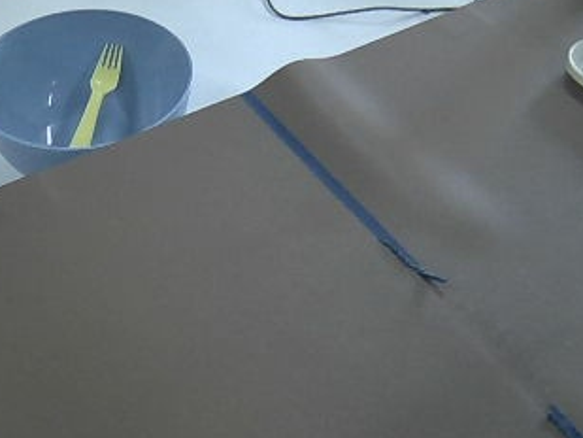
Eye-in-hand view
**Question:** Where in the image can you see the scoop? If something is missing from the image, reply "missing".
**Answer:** missing

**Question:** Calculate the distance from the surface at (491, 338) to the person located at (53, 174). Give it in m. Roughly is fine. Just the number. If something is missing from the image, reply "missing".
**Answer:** missing

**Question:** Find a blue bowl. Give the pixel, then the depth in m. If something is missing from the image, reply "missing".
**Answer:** (12, 119), 0.78 m

